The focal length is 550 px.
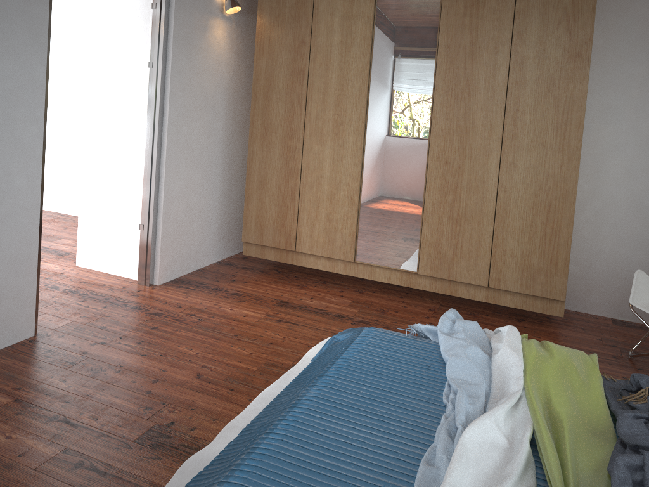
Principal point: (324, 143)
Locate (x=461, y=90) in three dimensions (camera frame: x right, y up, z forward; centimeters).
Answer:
(85, 32, 344)

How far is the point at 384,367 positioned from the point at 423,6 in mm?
2286

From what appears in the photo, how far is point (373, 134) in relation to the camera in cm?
368

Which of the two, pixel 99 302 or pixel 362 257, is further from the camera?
pixel 362 257

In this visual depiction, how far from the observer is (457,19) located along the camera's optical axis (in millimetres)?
3437

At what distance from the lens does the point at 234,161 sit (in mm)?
4393

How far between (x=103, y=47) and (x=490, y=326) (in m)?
3.11

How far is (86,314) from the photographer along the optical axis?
308 centimetres

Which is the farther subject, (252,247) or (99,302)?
(252,247)

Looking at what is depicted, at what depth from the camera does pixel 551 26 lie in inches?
127

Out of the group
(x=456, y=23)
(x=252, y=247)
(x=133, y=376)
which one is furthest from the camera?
(x=252, y=247)

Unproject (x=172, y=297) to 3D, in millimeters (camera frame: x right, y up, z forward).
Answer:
(-953, -963, 3459)

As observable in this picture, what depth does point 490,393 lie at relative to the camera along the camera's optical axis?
74.0 inches

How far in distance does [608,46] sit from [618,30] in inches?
4.6

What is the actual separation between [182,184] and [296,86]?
1037mm

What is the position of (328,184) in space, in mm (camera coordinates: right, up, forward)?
(28, -282, 3798)

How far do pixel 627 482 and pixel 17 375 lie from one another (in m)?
2.32

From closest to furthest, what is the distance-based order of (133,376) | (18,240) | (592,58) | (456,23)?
(133,376)
(18,240)
(456,23)
(592,58)

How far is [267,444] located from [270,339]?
142cm

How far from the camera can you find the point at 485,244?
3.41 meters

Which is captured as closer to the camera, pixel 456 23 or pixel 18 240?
pixel 18 240

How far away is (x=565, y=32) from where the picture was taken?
3209 millimetres

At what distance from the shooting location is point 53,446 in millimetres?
1928
